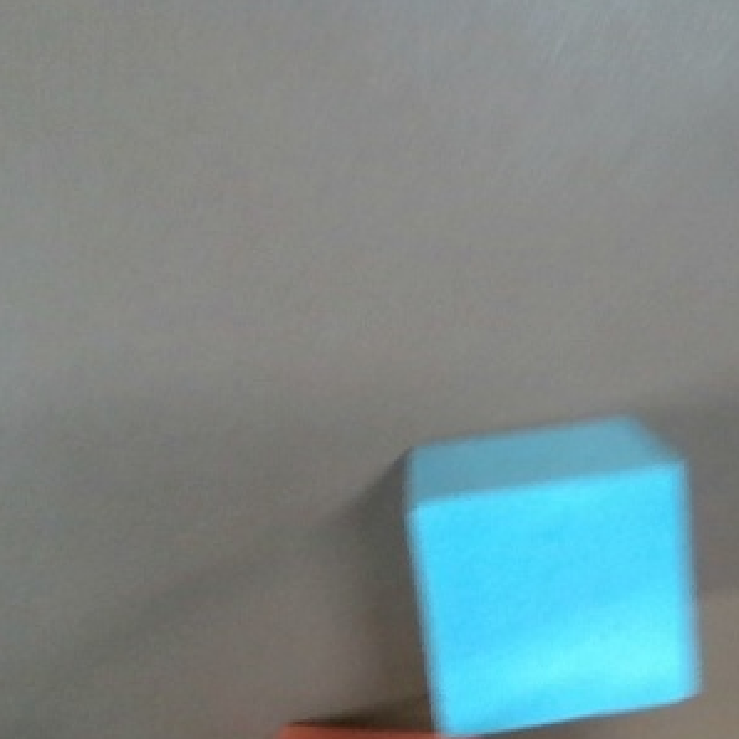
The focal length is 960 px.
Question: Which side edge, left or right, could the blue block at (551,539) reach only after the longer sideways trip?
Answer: Left.

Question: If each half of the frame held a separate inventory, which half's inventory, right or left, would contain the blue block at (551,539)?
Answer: Right.

